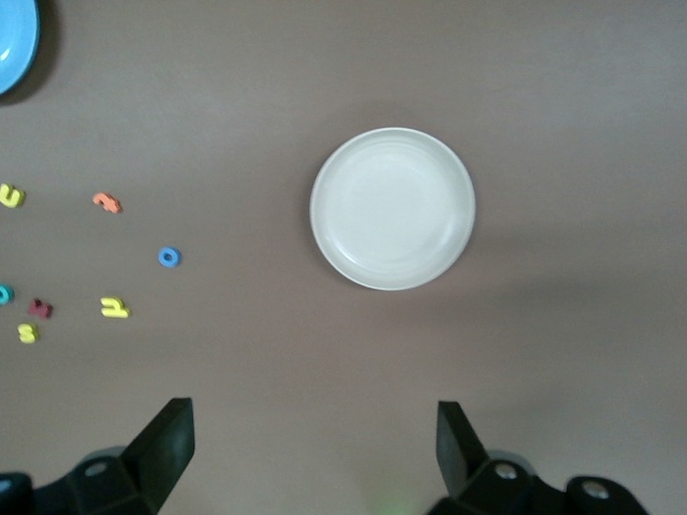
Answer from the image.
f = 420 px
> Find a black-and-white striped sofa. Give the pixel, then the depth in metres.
No black-and-white striped sofa in view, so I can't say.
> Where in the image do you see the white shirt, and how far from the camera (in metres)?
No white shirt in view, so I can't say.
